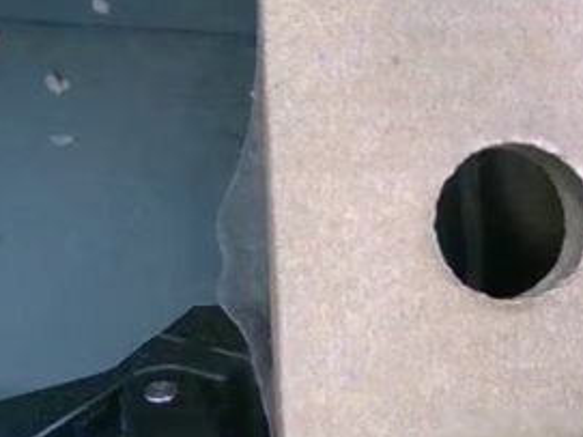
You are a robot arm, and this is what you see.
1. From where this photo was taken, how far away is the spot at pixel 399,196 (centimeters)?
~11.1cm.
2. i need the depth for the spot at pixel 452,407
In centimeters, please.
~11.0cm.
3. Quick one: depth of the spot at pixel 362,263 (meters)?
~0.110m.
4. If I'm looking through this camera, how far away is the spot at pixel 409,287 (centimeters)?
~11.0cm.
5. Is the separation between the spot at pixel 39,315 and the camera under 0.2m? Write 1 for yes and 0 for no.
0
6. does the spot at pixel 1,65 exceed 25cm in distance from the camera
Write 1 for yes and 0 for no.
1
